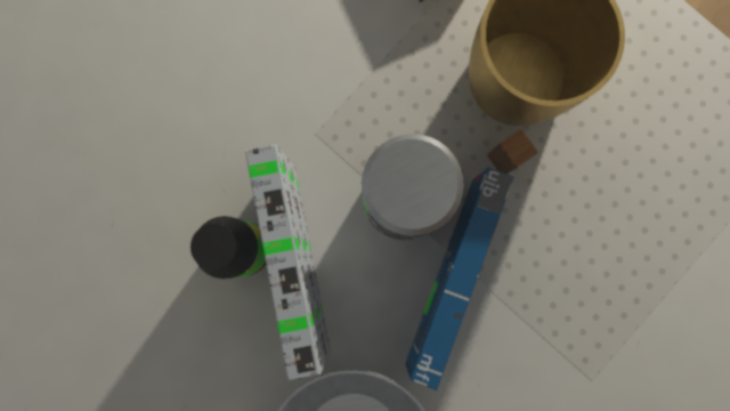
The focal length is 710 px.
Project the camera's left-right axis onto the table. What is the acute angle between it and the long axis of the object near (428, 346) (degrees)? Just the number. 69
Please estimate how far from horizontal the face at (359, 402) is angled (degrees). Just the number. 0
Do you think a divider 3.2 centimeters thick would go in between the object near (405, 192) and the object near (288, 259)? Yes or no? yes
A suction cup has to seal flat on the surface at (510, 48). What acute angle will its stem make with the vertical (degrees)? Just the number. 0
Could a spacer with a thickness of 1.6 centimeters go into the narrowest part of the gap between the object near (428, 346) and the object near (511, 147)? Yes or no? no
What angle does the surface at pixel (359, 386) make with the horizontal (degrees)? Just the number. 52
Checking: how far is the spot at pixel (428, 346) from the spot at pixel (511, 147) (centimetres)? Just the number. 15.6
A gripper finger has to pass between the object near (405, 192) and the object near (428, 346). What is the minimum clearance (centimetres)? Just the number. 1.3
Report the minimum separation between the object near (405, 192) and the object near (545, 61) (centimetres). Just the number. 5.6
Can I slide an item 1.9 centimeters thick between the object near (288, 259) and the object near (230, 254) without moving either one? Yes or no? no
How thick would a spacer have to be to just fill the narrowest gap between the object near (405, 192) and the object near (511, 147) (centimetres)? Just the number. 4.3
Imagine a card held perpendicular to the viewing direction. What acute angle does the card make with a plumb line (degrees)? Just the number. 86
